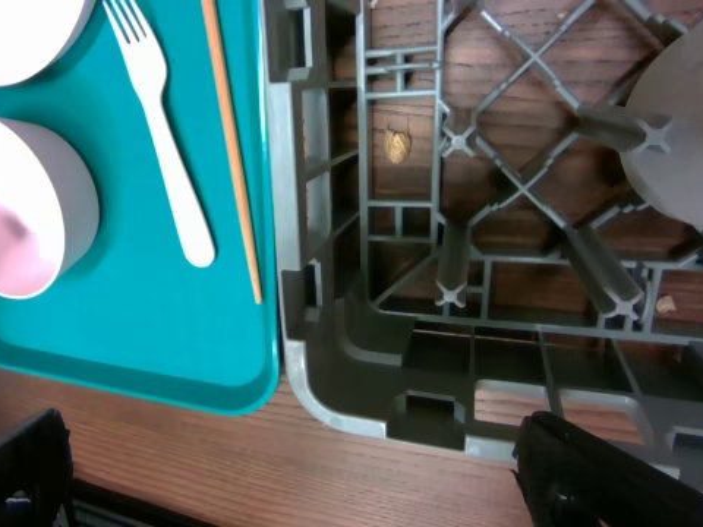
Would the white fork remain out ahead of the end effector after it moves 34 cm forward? No.
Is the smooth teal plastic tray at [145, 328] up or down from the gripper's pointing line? Shift down.
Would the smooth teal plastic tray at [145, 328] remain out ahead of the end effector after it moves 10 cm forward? Yes.
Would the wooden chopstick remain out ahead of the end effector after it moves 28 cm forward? No.
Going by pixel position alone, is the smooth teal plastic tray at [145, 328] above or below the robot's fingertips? The smooth teal plastic tray at [145, 328] appears above the robot's fingertips in the picture.
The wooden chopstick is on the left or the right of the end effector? My answer: left.
